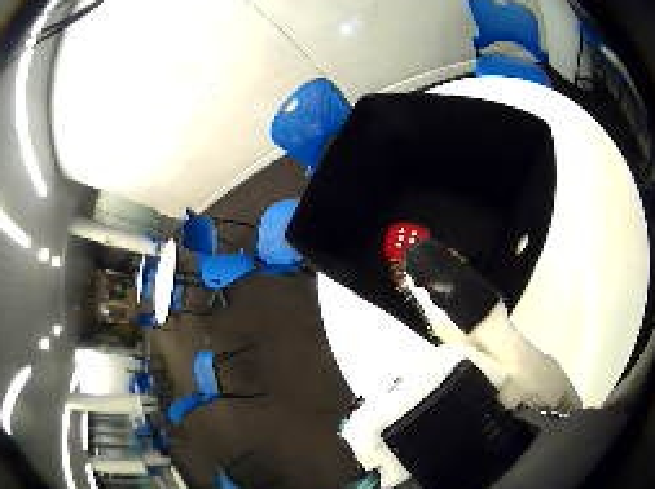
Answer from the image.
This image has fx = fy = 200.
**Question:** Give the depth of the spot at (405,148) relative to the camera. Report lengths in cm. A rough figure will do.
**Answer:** approx. 38 centimeters

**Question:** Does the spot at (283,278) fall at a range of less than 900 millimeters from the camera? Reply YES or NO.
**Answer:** NO

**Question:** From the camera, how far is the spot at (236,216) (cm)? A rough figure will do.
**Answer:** approx. 276 centimeters

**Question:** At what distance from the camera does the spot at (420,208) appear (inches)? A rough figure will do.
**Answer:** approx. 18 inches

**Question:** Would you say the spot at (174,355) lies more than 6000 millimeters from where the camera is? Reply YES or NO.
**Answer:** NO

